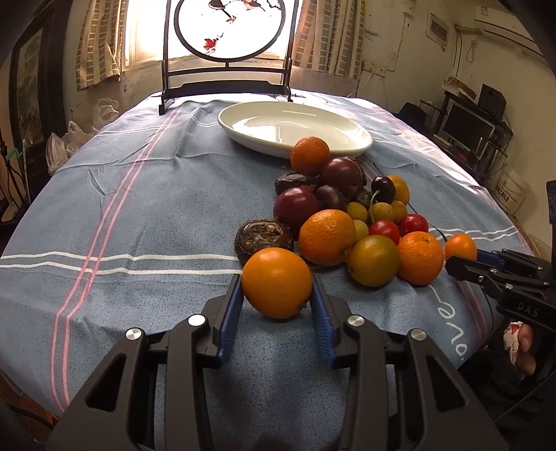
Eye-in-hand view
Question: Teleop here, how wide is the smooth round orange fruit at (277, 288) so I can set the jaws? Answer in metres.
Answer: 0.037 metres

